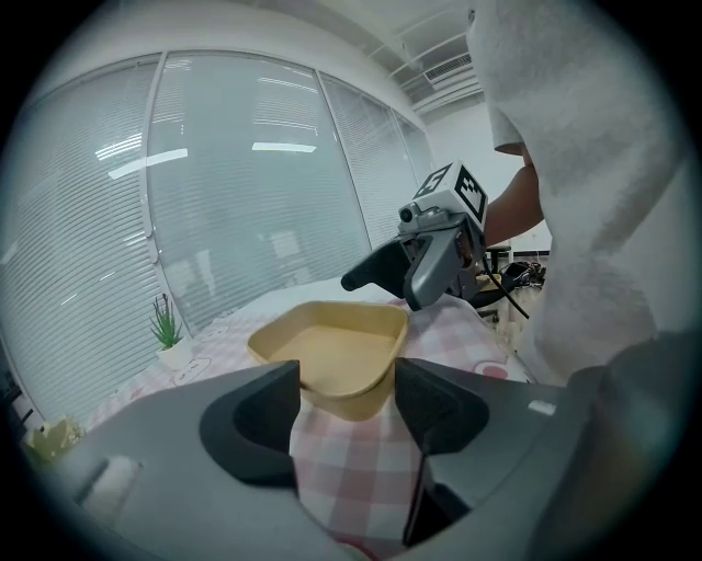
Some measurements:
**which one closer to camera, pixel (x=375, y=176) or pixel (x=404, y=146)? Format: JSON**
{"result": "pixel (x=375, y=176)"}

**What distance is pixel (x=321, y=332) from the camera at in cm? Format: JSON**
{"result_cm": 17.2}

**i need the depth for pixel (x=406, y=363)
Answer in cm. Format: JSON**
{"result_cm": 8.2}

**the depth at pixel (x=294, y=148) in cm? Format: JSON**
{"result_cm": 73.2}

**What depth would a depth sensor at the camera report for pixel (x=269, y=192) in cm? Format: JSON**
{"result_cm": 66.9}

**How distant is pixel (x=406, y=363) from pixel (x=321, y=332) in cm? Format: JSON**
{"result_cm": 11.0}

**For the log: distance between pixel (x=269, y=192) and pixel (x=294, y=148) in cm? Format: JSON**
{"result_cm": 32.1}

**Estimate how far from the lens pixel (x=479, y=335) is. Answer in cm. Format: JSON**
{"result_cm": 14.6}

